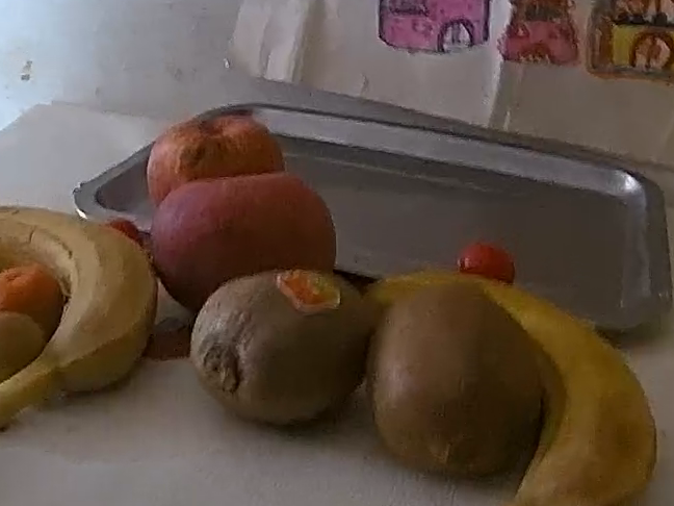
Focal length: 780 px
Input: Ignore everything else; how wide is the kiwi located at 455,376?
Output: 53 mm.
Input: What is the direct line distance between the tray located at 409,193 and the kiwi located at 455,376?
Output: 253 mm.
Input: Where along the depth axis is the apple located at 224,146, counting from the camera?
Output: 359 mm.
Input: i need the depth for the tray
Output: 462 mm.
